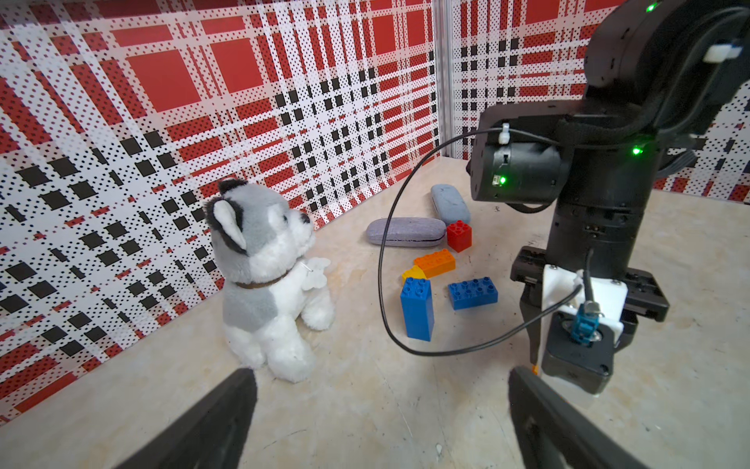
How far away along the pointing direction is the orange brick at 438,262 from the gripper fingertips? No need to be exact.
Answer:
12 inches.
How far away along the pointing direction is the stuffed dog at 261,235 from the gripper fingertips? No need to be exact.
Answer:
7 inches.
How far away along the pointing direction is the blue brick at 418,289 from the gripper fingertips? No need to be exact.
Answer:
8 inches.
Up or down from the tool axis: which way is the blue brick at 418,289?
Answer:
Down.
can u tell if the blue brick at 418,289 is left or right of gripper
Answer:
Right.
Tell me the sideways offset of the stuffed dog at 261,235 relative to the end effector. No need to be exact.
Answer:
Left 5 inches.
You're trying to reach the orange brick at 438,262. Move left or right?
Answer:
Right.
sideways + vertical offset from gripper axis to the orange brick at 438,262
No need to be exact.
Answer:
Right 4 inches; down 6 inches.
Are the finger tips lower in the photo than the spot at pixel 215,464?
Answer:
No.
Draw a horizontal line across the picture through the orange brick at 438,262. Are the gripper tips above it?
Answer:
No.
